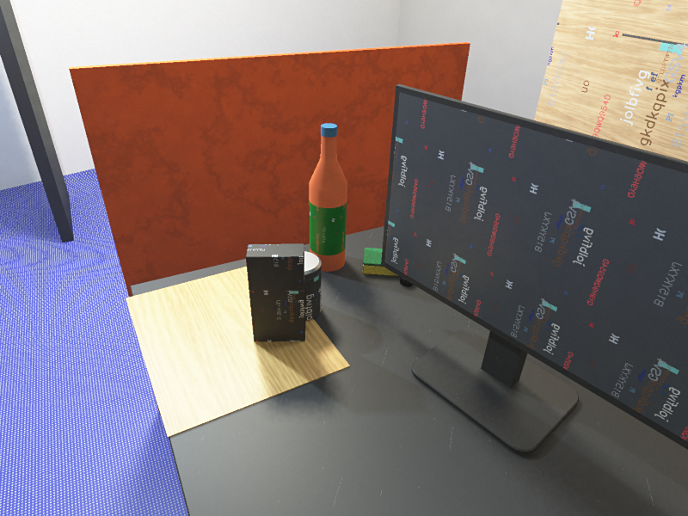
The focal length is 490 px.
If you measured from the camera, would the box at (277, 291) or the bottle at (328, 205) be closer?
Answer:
the box
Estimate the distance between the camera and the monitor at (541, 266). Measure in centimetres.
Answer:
63.0 centimeters
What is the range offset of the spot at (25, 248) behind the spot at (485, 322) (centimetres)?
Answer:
169.9 centimeters
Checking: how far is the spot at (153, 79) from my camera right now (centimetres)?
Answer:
110.6 centimeters
